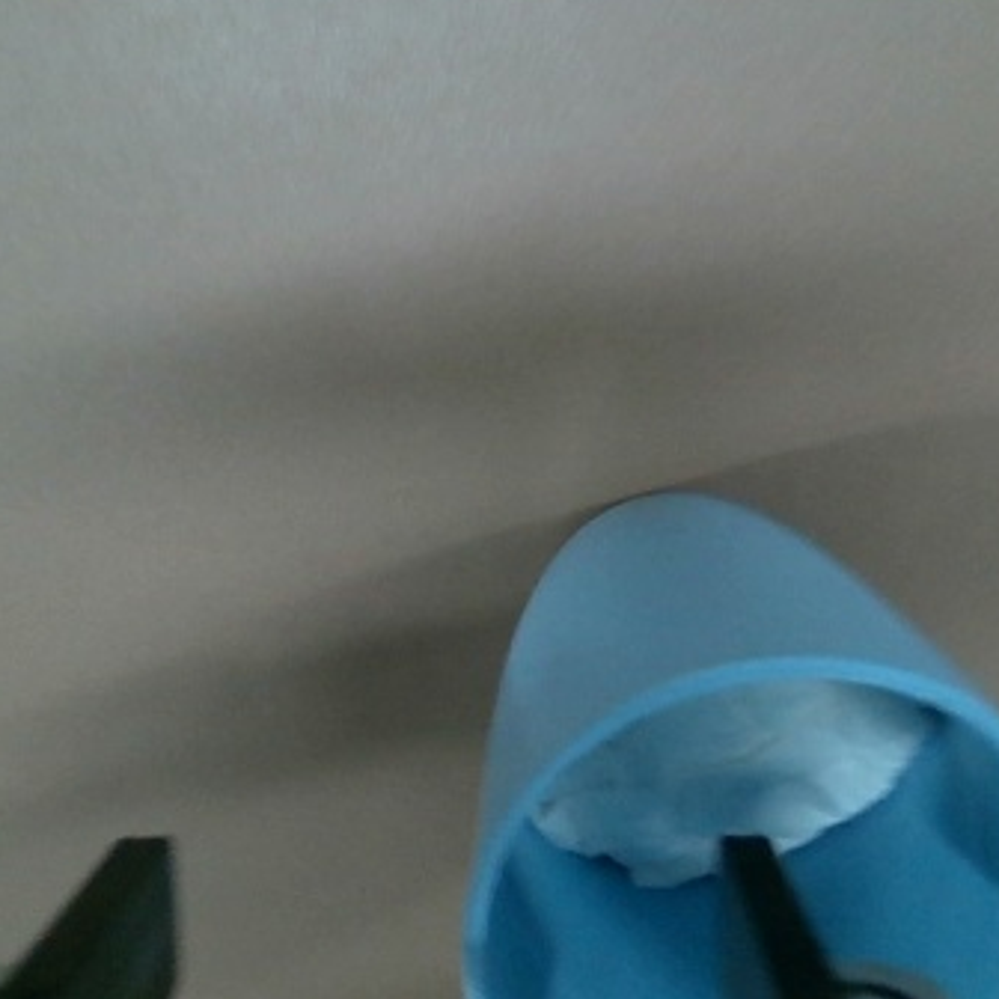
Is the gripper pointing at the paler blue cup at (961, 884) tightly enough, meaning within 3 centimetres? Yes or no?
No
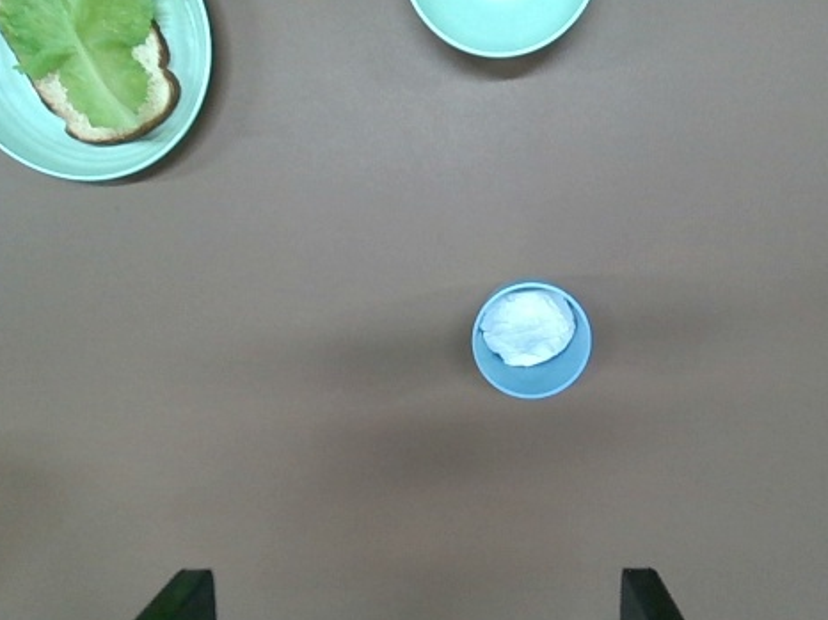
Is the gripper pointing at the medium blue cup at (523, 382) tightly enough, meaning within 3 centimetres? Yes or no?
No
